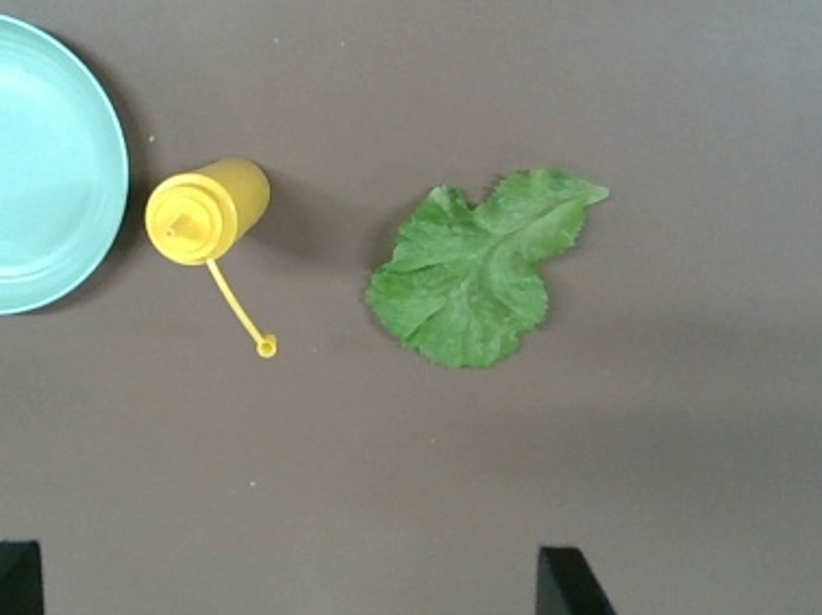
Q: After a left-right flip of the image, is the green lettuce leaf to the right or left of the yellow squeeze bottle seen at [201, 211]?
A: left
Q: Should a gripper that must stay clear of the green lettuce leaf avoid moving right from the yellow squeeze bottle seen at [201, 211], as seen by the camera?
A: yes
